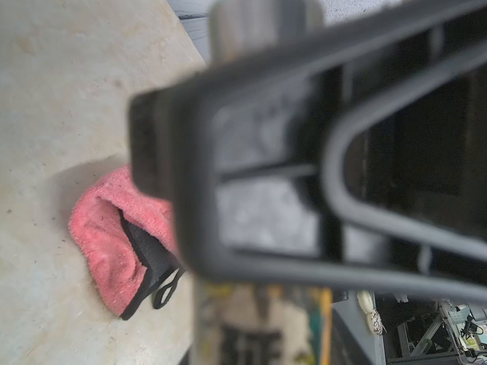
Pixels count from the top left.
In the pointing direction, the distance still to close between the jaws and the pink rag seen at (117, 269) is 0.118 meters.
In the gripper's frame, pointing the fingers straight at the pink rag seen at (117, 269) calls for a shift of 0.145 meters left and 0.103 meters down.
